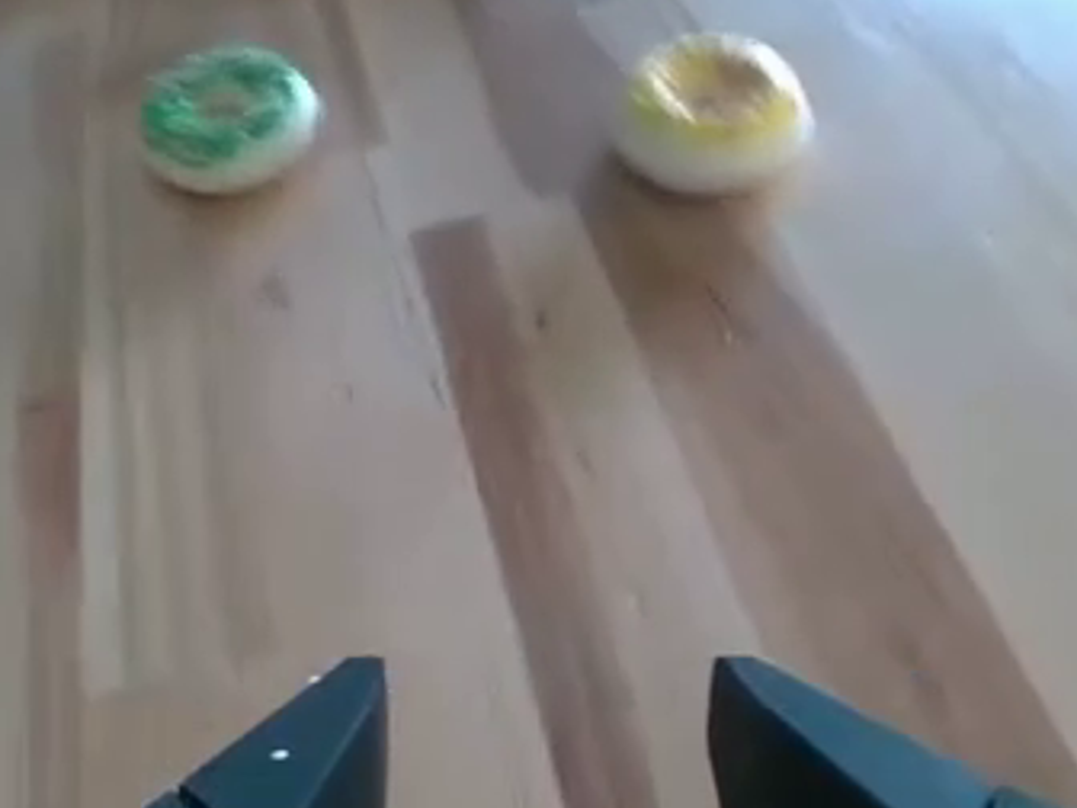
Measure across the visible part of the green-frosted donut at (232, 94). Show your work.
Physical span ≈ 4.6 cm
Edges: (146, 144), (289, 64)
Span in pixels = √((289 - 146)² + (144 - 64)²) = 164 px
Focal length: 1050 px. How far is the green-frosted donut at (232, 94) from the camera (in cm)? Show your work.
Distance = focal length × physical span / span in pixels = 1050 × 4.6 / 164 = 29.5 cm
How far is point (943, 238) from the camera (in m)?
0.25
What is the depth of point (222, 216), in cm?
28.5
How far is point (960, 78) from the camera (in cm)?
28.1
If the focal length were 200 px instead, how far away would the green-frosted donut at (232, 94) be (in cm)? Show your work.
Distance = focal length × physical span / span in pixels = 200 × 4.6 / 164 = 5.6 cm
